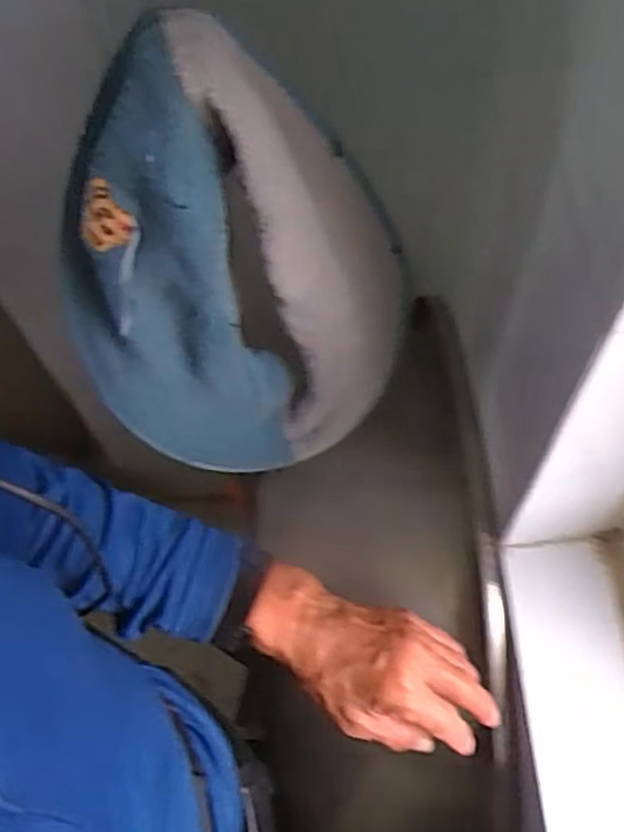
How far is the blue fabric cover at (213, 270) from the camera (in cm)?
50.5
